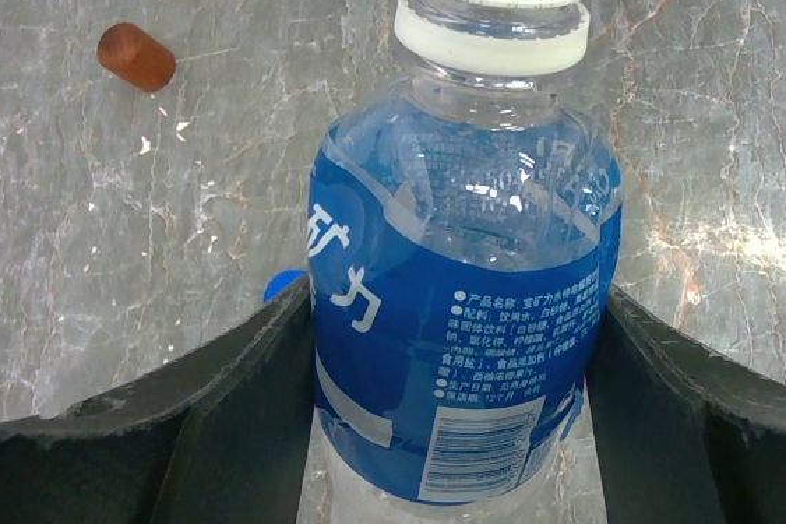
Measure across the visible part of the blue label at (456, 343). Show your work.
Real span ≈ 5.4 cm
Endpoints: (314, 316), (584, 368)
Apparent span = sqrt((584 - 314)^2 + (368 - 316)^2) = 275 px
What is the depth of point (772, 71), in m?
0.286
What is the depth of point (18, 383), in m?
0.325
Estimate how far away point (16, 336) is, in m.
0.332
